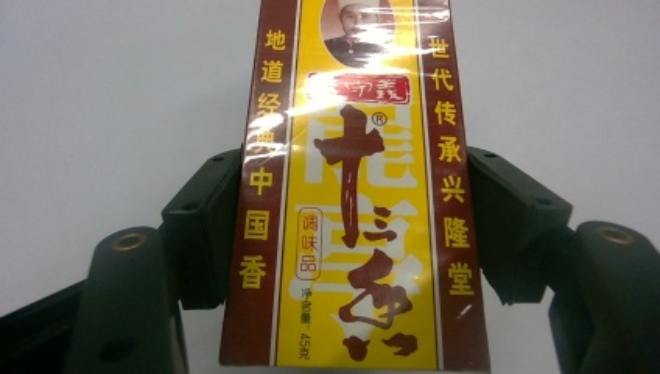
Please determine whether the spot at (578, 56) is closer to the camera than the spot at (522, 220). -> nope
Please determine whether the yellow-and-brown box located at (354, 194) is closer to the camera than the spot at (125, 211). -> yep
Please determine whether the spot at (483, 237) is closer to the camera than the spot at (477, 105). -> yep
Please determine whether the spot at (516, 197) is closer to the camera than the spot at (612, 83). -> yep
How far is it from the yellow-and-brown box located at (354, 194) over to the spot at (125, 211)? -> Around 4.4 in.
